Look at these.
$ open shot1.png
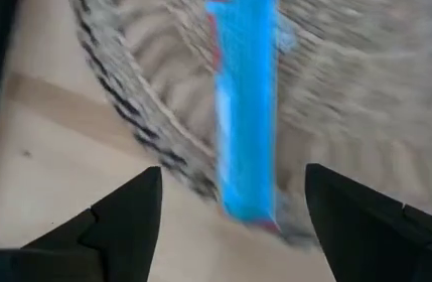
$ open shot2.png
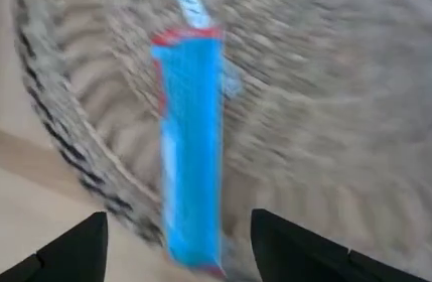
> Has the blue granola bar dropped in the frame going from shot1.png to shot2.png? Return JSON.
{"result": "yes"}
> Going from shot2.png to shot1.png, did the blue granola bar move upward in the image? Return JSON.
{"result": "yes"}
